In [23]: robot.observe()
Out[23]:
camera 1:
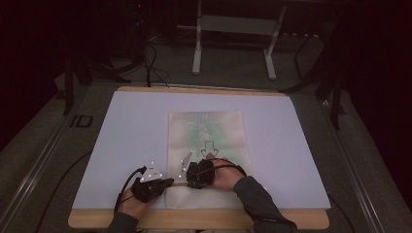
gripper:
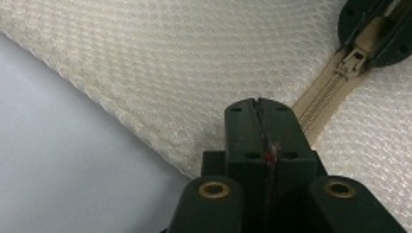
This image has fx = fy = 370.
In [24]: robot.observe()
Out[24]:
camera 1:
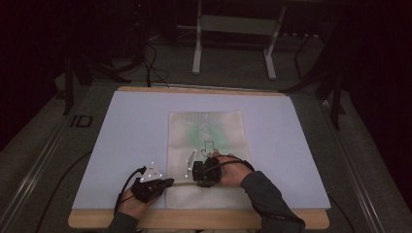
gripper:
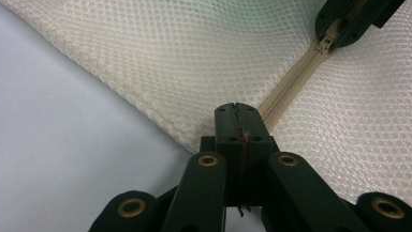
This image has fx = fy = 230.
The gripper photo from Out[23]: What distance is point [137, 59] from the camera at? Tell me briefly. Close to 131 mm.
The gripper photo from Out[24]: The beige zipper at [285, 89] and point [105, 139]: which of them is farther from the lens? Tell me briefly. That would be the beige zipper at [285, 89].
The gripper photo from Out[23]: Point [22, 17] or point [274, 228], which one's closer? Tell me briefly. That's point [274, 228].
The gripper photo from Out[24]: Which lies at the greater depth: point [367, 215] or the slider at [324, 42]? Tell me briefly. the slider at [324, 42]
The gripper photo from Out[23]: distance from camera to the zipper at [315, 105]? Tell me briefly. I'd estimate 115 mm.
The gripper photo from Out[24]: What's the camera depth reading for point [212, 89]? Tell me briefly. Somewhere near 124 mm.
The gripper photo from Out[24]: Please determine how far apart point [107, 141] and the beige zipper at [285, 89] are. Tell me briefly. Around 99 mm.
